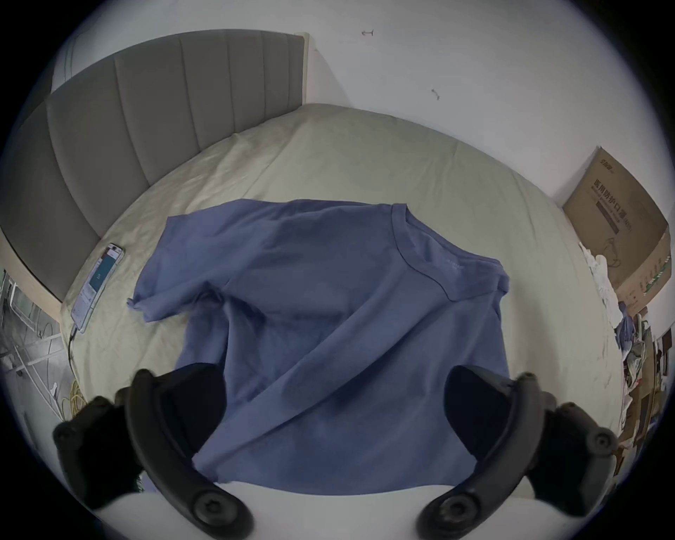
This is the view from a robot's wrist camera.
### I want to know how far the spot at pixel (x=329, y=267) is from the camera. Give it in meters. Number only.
0.198

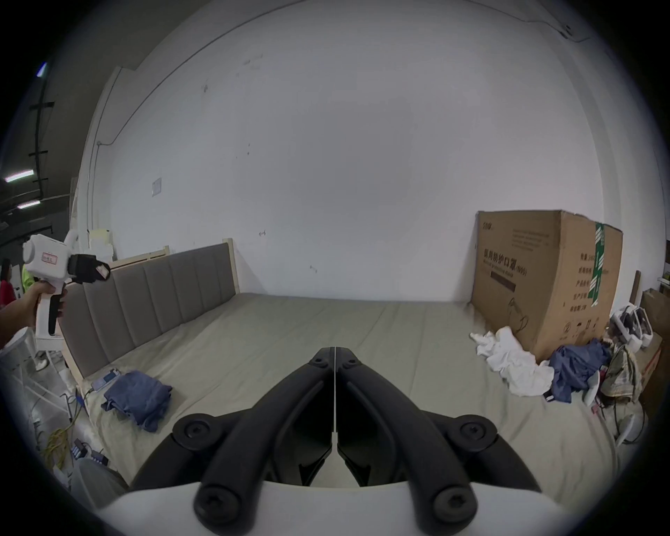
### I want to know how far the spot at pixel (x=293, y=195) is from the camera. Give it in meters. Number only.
1.090

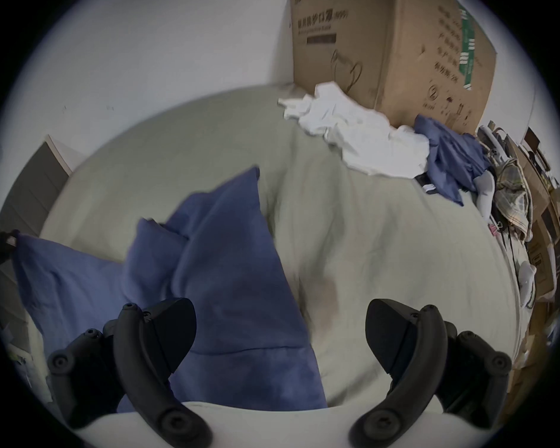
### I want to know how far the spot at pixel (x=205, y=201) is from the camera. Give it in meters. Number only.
0.176

